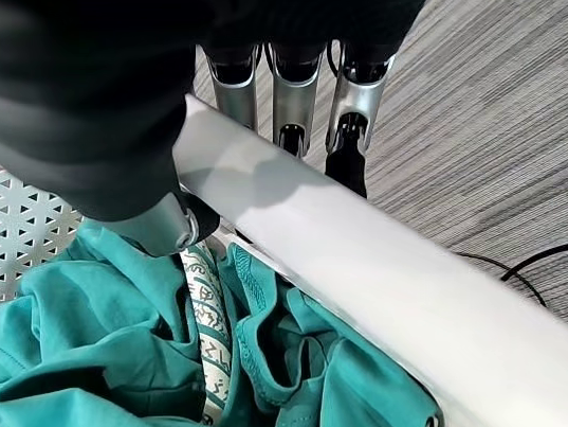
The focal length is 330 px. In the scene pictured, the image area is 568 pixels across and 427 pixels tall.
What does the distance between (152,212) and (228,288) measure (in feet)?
0.24

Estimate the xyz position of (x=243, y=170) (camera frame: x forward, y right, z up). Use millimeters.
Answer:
(93, -11, 12)

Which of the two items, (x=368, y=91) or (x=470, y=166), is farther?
(x=470, y=166)

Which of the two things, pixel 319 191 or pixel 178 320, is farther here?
pixel 178 320

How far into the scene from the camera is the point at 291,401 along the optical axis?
112mm

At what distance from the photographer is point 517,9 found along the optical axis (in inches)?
28.92

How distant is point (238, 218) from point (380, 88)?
2.44 inches

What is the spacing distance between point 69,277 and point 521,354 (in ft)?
0.55

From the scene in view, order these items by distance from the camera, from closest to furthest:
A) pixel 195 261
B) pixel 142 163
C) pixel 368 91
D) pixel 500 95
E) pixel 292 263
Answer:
pixel 142 163 < pixel 292 263 < pixel 368 91 < pixel 195 261 < pixel 500 95

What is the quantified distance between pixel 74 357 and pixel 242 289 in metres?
0.07

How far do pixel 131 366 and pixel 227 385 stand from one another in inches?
1.54

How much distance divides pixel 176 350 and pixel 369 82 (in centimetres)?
12.1

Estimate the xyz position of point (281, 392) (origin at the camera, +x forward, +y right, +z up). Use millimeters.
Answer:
(114, -1, -63)

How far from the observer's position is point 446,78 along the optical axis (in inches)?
31.93

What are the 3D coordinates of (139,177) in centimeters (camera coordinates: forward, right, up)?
(6.2, -2.7, 0.7)

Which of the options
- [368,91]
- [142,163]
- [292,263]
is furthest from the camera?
[368,91]

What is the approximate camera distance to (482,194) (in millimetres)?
679

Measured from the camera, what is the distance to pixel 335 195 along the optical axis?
8.5cm

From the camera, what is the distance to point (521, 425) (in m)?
0.06

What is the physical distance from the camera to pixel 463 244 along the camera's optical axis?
2.223 ft

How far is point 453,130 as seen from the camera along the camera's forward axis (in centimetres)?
76.2

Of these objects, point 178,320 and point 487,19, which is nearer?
point 178,320

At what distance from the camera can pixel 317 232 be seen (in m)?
0.08
